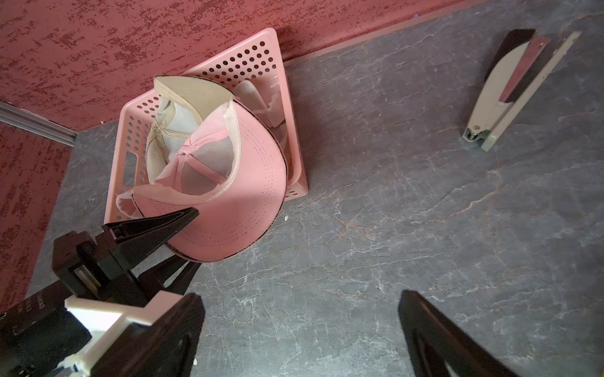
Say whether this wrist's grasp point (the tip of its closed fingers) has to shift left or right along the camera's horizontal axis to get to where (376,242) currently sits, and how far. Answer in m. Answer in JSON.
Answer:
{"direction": "right", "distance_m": 0.103}

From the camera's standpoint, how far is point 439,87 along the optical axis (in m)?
0.307

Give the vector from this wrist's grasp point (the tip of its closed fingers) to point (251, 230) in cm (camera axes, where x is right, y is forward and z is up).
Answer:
(-5.2, 13.5, 0.4)

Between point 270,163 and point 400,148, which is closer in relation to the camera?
point 270,163

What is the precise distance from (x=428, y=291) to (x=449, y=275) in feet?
0.096

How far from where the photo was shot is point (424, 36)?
0.337 metres

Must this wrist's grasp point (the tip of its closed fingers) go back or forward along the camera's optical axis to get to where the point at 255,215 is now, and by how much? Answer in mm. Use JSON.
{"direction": "forward", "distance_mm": 139}

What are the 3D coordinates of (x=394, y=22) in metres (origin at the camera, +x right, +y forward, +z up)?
(0.174, 0.383, 0.273)

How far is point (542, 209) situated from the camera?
0.234 metres

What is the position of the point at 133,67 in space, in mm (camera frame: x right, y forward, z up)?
(-353, 451, 233)

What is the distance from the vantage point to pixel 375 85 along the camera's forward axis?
1.123 ft

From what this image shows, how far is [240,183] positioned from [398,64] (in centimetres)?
30.5

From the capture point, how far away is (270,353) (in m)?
0.287

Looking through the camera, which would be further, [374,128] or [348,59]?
[348,59]

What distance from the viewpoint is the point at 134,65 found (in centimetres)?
44.7

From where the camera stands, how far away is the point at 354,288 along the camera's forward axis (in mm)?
275

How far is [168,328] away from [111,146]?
0.656 metres

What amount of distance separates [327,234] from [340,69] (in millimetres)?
265

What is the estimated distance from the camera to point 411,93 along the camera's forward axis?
1.046ft

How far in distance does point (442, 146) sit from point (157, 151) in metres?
0.494

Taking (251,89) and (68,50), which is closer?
(251,89)

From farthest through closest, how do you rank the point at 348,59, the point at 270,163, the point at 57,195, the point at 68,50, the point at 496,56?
the point at 57,195 > the point at 68,50 > the point at 348,59 > the point at 496,56 > the point at 270,163

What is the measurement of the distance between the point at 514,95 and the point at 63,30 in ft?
2.305

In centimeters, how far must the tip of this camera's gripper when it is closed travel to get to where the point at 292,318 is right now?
22.9

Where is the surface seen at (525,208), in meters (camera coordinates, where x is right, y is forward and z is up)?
(0.257, 0.239, -0.026)

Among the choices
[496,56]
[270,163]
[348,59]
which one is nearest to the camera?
[270,163]

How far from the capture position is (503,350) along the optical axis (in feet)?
0.705
